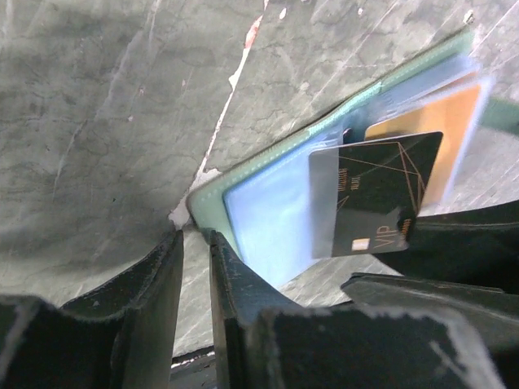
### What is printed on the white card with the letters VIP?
The VIP card is black, not white.

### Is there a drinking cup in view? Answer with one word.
No

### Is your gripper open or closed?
The gripper is open.

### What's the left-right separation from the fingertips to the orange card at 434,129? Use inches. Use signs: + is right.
4.4

